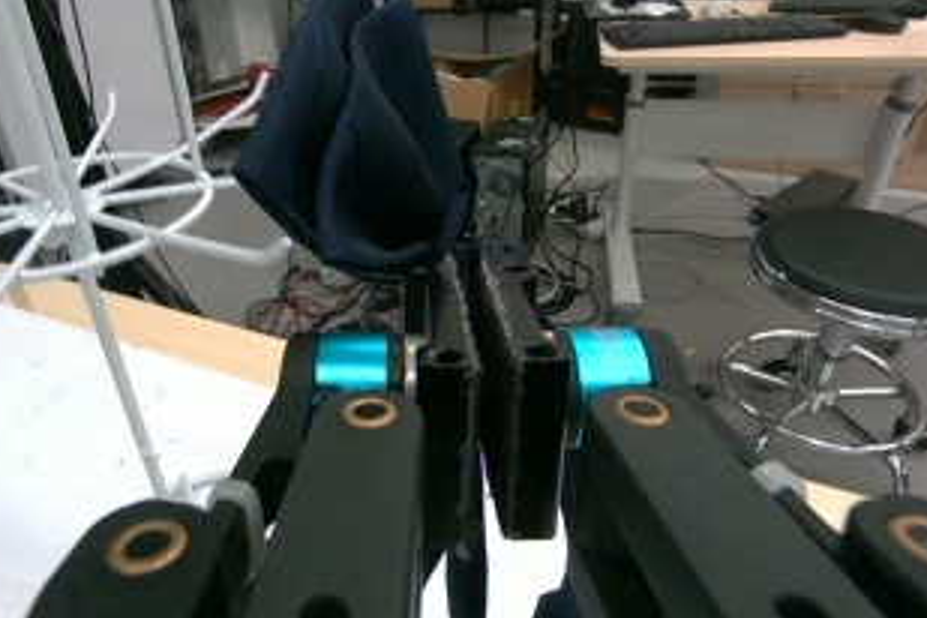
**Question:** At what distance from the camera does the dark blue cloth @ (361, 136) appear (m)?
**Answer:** 0.113

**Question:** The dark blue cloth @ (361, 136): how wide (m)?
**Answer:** 0.047

